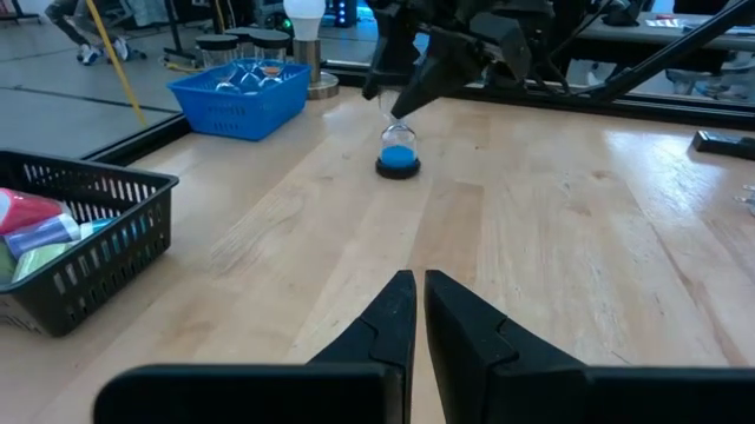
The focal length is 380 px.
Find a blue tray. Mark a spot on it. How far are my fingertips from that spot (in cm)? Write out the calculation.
Where the fingertips would meet: at (415, 283), depth ≈ 11.0 cm
Blue tray: at (242, 106), depth ≈ 41.0 cm
Forward = object depth - fingertip depth = 41.0 - 11.0 = 30.0 cm
Right of the fingertips ≈ -15.9 cm
Down from the fingertips ≈ -13.8 cm
Total distance = sqrt(forward^2 + right^2 + down^2) = sqrt(30.0^2 + (-15.9)^2 + (-13.8)^2) = 36.7 cm
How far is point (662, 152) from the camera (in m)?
0.45
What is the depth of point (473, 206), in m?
0.34
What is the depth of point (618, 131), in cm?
50.2
